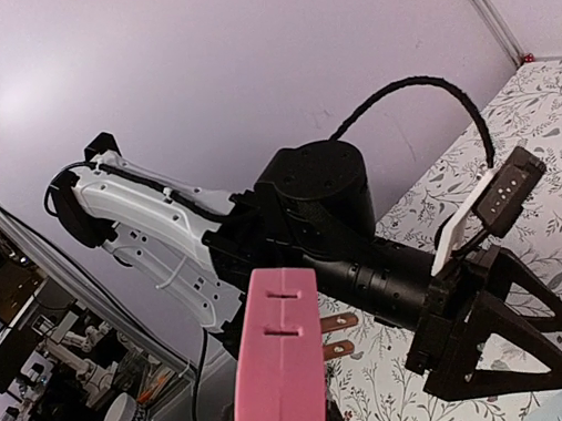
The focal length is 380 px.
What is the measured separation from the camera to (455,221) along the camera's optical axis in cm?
20.7

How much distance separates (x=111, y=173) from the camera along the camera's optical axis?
0.357 m

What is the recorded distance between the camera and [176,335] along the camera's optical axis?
76.3 cm

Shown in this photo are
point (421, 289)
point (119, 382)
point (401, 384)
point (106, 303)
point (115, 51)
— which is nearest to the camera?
point (421, 289)

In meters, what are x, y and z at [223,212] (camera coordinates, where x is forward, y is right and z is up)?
(0.321, -0.049, -0.001)

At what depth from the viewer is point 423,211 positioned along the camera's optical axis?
23.77 inches

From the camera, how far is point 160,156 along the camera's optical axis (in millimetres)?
668

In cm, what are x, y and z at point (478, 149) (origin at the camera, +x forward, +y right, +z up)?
(59.6, 34.5, 11.0)

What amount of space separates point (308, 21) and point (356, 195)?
54.7cm

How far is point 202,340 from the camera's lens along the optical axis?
2.536 ft

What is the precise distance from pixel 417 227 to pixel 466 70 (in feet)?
1.299

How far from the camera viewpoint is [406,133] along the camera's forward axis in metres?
0.729

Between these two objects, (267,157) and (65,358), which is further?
(65,358)

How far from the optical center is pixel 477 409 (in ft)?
0.957

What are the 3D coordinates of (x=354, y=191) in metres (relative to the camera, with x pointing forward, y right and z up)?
(0.216, 0.042, 0.011)

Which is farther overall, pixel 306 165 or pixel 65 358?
pixel 65 358

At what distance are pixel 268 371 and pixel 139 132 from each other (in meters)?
0.659

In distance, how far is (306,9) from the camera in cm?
63.7

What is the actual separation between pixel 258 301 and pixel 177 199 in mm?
261

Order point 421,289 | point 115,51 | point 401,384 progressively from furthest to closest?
point 115,51
point 401,384
point 421,289

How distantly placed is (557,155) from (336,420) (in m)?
0.529

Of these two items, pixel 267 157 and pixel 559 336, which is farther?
pixel 267 157

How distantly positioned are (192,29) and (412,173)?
0.517 metres
